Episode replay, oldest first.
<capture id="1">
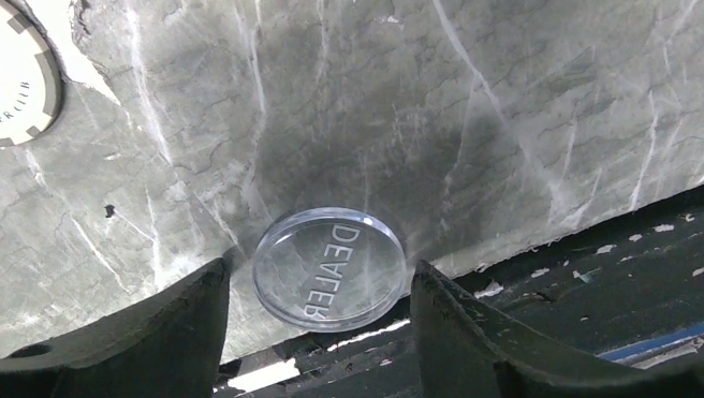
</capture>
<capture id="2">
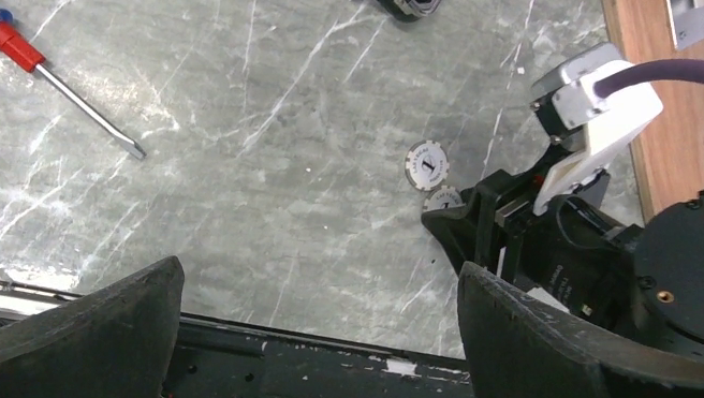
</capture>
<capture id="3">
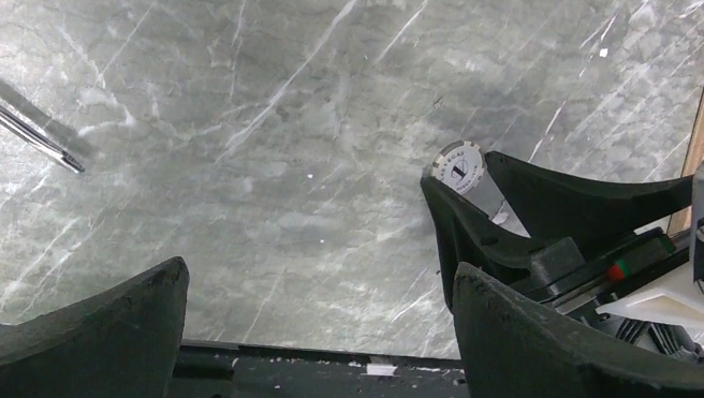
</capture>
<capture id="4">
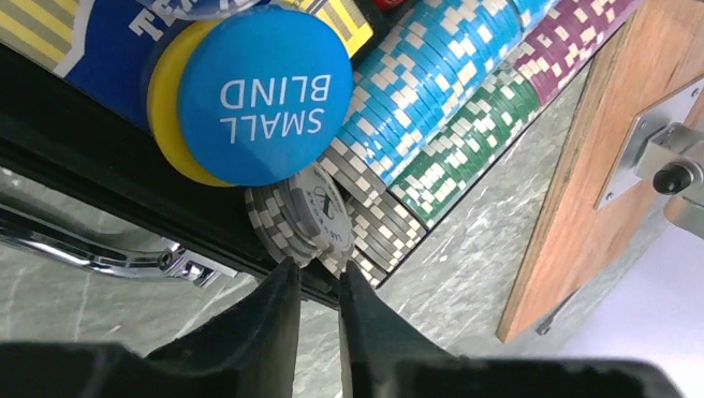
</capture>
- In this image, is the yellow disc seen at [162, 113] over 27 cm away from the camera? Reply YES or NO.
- NO
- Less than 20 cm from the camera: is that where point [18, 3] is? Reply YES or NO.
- YES
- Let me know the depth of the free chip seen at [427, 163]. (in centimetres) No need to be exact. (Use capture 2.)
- roughly 37 cm
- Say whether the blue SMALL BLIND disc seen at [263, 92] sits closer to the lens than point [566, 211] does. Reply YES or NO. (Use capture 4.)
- YES
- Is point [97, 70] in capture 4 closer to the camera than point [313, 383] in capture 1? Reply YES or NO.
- YES
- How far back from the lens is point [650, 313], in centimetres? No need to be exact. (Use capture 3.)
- roughly 16 cm
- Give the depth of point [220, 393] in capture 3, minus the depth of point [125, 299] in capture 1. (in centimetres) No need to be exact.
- 13 cm
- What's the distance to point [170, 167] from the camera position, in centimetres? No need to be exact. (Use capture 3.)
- roughly 22 cm
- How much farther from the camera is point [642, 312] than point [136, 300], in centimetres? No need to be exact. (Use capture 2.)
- roughly 7 cm
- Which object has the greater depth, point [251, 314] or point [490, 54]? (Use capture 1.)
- point [251, 314]
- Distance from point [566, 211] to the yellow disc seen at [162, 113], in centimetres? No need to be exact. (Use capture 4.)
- roughly 35 cm
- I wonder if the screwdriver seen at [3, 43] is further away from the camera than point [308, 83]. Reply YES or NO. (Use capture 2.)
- NO
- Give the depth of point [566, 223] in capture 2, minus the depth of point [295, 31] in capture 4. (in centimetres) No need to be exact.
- 14 cm
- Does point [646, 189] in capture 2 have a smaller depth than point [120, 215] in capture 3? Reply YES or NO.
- NO
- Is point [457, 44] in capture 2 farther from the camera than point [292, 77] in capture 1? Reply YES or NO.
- YES
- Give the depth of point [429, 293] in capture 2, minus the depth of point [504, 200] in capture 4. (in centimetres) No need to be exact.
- 5 cm
